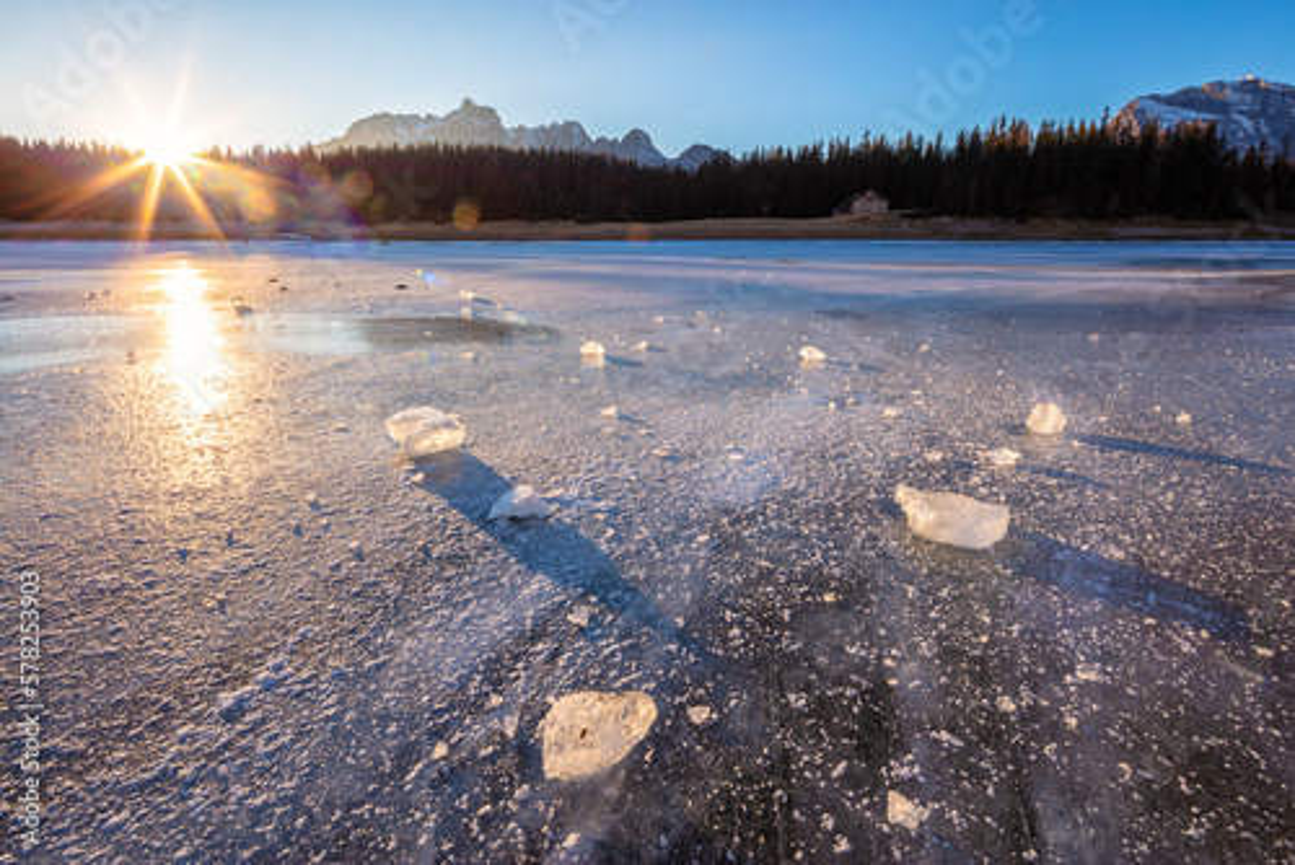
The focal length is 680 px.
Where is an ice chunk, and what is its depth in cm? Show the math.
Pixel: (954, 519)
Endpoints: (897, 501), (1006, 532)
Apparent size = sqrt((1006 - 897)^2 + (532 - 501)^2) = 113 px
Actual size: about 14.0 cm
Distance from the camera = focal length * actual size / apparent size = 680 * 14.0 / 113 = 84.2 cm
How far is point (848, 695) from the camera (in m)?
0.643
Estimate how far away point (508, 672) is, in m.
0.663
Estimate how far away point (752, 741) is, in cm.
60.4
